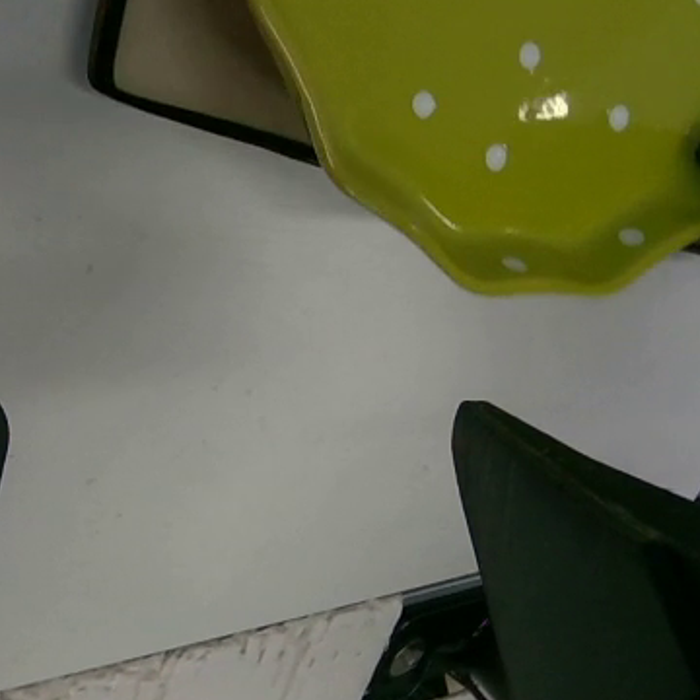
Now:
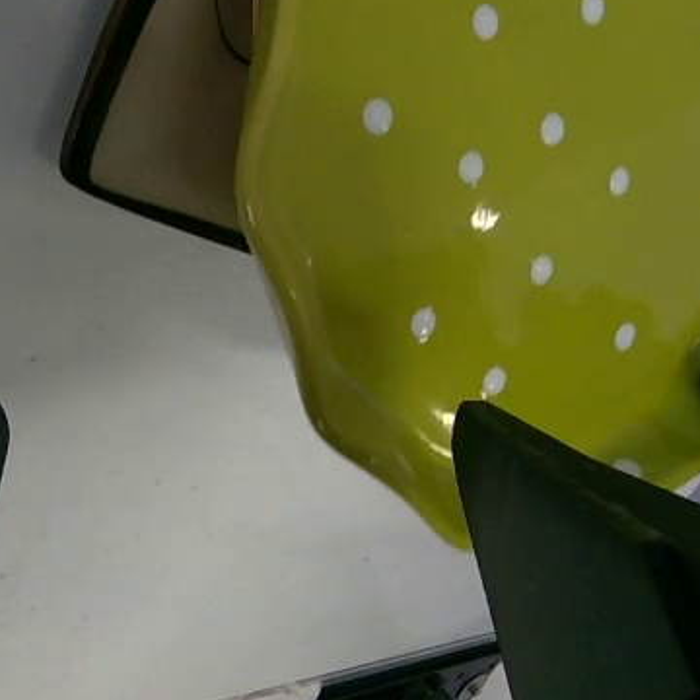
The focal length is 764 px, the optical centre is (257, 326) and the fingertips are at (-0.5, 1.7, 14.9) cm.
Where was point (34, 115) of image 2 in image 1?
[60, 41]
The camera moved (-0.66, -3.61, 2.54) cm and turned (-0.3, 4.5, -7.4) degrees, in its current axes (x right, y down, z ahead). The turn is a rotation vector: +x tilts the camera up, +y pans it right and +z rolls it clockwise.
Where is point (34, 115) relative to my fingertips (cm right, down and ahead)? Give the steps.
Match in image 1: (60, 41)
Lens distortion: small
With the camera's turn undone = (60, 41) rotated by (0.3, -4.5, 7.4) degrees = (34, 3)
Parallax in y = 3 - 115 = -112 px
Pixels from centre = 3 - 326 = -323 px
Depth = (focal length * move down - pixels from centre * move ahead) / parallax = (764 * (-3.61) - (-323) * 2.54) / (-112) = (-2758.04 - (-820.42)) / (-112) = -1937.62 / (-112) = 17.3 cm
Right of the camera = (x - centre x) * depth / focal length = (34 - 257) * 17.3 / 764 = -5.0 cm
Down from the camera = (y - centre y) * depth / focal length = (115 - 326) * 17.3 / 764 = -4.8 cm
Offset = (right, down, depth) - fingertips = (-5.0, -4.8, 17.3) - (-0.5, 1.7, 14.9) = (-4.5, -6.5, 2.4) cm
Between the fingers? no
